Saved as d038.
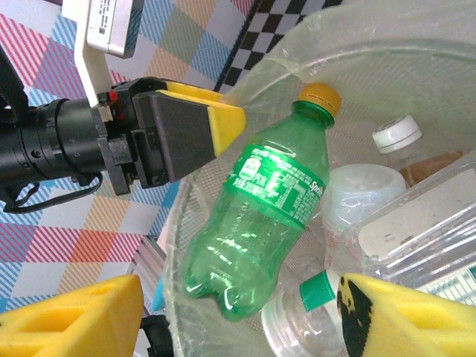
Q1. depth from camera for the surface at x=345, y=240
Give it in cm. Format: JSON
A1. {"estimate_cm": 17.0}

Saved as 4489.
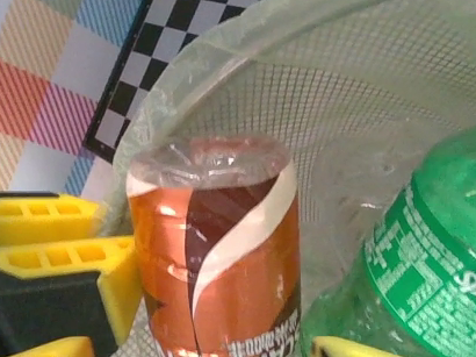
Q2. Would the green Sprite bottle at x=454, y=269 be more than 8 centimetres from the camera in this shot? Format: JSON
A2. {"estimate": true}

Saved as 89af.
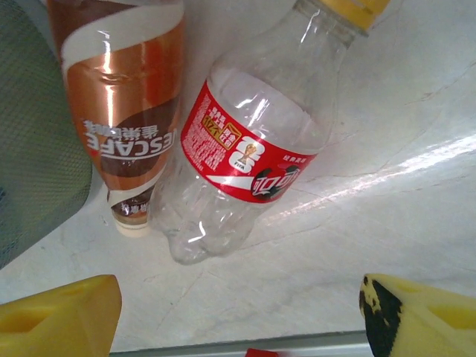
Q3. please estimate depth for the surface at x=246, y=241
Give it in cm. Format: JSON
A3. {"estimate_cm": 21.6}

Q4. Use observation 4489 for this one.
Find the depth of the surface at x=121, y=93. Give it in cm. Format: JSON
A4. {"estimate_cm": 56.7}

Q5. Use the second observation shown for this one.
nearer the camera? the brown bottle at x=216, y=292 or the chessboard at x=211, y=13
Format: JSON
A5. {"estimate": "brown bottle"}

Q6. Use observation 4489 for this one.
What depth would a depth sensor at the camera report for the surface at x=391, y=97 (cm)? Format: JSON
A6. {"estimate_cm": 17.6}

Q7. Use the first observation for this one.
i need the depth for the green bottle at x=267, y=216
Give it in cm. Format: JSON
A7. {"estimate_cm": 16.7}

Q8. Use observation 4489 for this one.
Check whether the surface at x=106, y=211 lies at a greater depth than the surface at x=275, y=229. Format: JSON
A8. {"estimate": true}

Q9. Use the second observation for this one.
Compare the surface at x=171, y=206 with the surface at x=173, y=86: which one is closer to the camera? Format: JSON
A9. {"estimate": "surface at x=171, y=206"}

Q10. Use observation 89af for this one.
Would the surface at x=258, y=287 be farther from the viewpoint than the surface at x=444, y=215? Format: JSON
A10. {"estimate": true}

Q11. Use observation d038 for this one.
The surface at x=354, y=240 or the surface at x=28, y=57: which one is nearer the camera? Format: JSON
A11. {"estimate": "surface at x=354, y=240"}

